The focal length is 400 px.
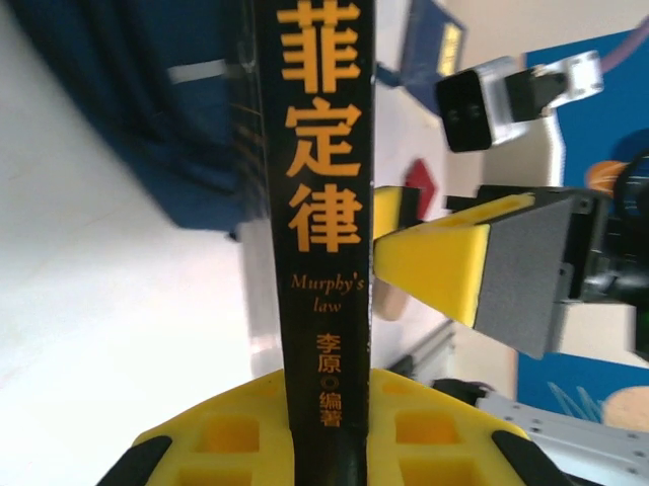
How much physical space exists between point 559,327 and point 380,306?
396 millimetres

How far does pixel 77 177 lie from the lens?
0.819 ft

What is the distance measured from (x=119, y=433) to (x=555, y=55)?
0.806 meters

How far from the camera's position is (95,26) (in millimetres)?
220

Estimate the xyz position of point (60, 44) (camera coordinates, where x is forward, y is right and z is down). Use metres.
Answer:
(0.217, -0.146, -0.108)

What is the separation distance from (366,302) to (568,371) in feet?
2.646

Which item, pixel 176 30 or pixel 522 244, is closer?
pixel 522 244

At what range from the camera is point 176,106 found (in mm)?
253

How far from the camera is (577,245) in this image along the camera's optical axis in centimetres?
15.3

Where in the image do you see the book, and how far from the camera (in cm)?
(319, 203), 5.5 cm

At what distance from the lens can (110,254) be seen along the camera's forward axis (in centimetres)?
26.9

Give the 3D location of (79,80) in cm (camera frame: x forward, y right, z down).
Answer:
(23.5, -14.6, -9.5)

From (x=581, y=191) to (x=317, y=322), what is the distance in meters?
0.130

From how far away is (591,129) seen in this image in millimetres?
656

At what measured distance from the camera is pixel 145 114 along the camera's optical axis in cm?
25.2

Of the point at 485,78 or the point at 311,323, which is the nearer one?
the point at 311,323

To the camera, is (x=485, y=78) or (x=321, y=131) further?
(x=485, y=78)

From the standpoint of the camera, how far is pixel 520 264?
0.136 m
